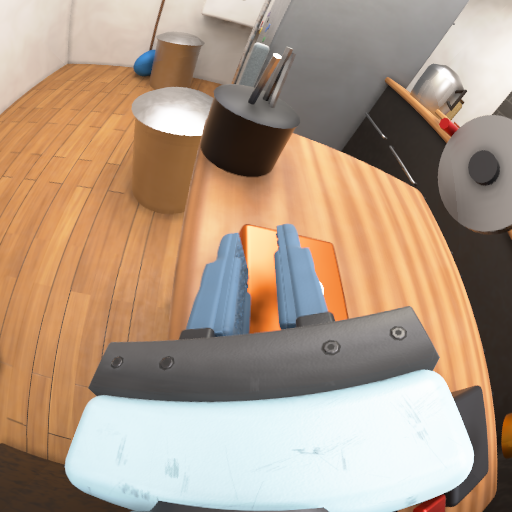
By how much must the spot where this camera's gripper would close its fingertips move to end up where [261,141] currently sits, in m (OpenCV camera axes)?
(0.002, -0.114, 0.095)

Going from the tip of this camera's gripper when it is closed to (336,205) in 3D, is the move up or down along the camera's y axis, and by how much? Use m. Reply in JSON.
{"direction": "up", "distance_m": 0.063}

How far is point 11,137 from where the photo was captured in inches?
40.35

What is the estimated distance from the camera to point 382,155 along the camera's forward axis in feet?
3.874

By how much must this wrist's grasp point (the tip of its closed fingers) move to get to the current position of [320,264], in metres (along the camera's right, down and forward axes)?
(0.044, 0.010, 0.034)

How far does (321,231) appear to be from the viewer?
0.285m

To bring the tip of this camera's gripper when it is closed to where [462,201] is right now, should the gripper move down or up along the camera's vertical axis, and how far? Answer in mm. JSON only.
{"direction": "up", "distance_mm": 53}

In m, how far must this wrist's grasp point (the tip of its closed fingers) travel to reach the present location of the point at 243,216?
0.108

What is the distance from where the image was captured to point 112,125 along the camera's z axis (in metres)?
1.375

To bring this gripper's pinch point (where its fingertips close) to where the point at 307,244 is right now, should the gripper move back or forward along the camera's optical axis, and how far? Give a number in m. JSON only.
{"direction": "forward", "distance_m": 0.040}

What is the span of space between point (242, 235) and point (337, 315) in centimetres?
8.6

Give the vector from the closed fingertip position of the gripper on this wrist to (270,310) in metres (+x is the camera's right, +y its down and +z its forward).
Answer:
(0.005, 0.037, -0.001)

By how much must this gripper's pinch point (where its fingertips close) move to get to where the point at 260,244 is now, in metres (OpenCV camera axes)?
(0.000, -0.004, 0.023)

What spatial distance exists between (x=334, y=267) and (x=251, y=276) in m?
0.070

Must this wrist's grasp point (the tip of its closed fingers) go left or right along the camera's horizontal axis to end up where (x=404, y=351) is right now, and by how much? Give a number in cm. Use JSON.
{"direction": "right", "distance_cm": 3.2}

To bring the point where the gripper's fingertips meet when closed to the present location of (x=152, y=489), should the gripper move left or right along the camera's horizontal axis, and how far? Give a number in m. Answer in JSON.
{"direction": "left", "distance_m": 0.024}

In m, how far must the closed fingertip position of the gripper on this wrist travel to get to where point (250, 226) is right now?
0.034

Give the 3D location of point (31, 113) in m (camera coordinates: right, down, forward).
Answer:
(-1.653, -1.049, 1.183)

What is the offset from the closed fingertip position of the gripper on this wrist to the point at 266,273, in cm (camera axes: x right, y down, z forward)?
(0.3, 1.5, 1.2)

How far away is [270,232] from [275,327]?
70 mm
